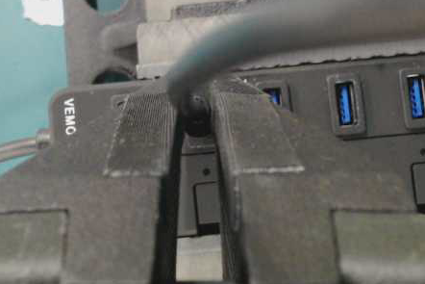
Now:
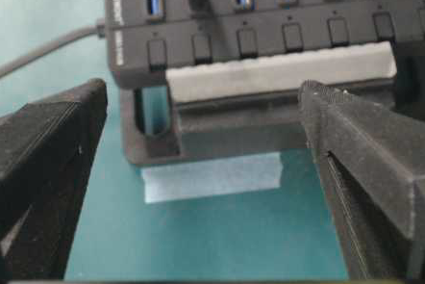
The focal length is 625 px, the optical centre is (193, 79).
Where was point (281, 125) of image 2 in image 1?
out of view
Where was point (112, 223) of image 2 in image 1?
out of view
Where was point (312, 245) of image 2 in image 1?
out of view
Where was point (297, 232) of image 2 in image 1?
out of view
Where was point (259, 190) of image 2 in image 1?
out of view
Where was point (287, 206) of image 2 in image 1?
out of view
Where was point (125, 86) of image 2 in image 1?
hidden
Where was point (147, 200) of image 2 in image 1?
out of view
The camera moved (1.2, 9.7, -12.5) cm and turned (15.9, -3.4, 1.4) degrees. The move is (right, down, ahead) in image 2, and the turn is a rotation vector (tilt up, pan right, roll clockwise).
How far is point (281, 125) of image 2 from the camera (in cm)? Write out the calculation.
Same point in image 1: out of view, so can't triangulate
Estimated depth ≈ 28.3 cm
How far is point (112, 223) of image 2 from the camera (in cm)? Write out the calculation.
Same point in image 1: out of view, so can't triangulate
Estimated depth ≈ 31.5 cm
